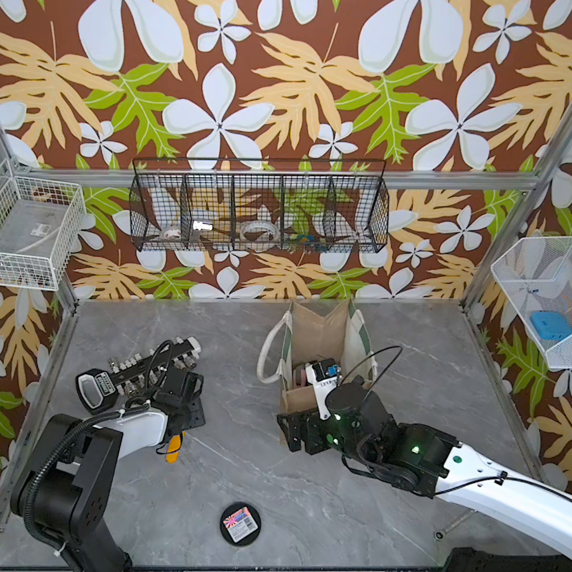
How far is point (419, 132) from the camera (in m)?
0.88
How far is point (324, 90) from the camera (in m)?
0.82
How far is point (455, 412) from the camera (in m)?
1.01
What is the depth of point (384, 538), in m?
0.82
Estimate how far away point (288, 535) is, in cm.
83.1
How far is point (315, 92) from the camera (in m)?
0.82
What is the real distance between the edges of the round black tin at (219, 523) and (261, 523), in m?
0.08
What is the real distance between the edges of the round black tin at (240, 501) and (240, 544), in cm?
7.8
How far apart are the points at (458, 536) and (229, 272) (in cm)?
83.3
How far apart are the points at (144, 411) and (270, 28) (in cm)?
69.9
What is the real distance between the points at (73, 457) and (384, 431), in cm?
41.0
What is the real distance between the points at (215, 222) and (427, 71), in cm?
52.5
